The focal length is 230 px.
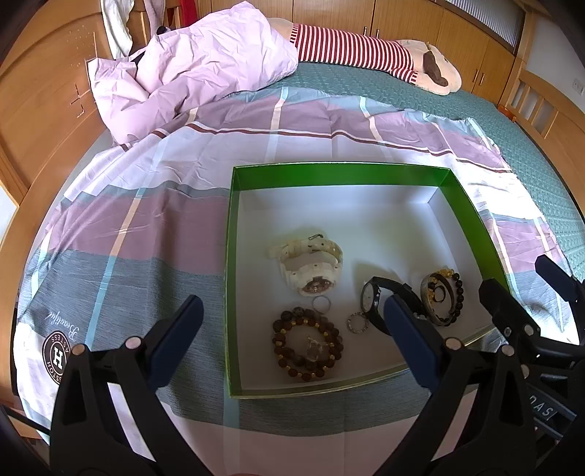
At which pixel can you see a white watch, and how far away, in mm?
[311,267], 196 mm

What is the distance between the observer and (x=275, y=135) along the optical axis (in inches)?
14.90

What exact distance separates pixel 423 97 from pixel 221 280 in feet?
2.796

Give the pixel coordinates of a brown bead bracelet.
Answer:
(307, 344)

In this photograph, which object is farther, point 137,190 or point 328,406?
point 137,190

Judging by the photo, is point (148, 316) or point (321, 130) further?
point (321, 130)

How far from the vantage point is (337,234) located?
0.265m

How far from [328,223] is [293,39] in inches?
31.29

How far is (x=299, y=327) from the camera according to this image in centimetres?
20.3

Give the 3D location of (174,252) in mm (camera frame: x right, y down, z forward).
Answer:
(-139, 23, 240)

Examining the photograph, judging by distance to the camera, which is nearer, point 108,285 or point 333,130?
point 108,285

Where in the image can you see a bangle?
(442, 297)

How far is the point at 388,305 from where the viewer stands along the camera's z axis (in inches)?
3.82

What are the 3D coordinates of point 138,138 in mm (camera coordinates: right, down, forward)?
(-304, -188, 339)

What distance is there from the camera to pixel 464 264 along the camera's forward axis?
227 millimetres

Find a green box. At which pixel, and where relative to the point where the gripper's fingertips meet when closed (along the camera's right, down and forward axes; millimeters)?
(230, 256), offset (-49, -16, 44)

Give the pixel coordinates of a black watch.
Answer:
(380, 300)

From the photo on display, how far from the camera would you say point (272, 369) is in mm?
181

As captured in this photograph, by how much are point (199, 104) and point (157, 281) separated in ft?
1.278

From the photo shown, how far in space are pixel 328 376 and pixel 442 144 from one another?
0.507 metres

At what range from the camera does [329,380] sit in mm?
174

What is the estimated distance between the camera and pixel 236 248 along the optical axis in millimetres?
208
